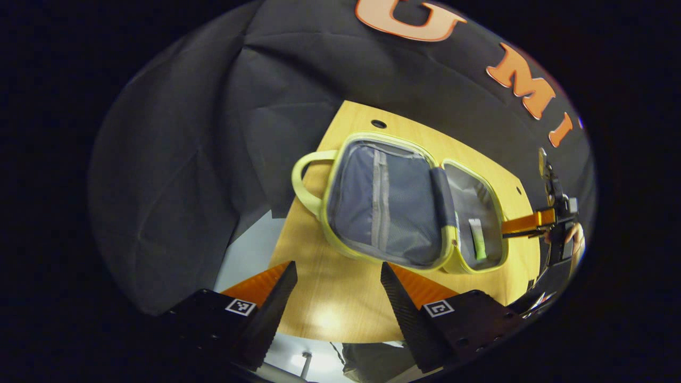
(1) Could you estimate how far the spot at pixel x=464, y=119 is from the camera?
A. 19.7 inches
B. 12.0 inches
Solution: A. 19.7 inches
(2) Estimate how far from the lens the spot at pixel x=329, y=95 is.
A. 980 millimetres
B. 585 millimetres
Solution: B. 585 millimetres
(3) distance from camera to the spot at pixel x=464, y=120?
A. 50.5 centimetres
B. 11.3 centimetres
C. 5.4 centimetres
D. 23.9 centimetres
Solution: A. 50.5 centimetres
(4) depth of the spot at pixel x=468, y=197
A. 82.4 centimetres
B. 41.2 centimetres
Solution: B. 41.2 centimetres
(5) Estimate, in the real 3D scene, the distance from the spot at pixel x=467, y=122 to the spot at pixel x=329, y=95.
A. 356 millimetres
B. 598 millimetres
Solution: B. 598 millimetres
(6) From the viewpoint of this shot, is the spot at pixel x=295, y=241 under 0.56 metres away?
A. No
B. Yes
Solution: B. Yes
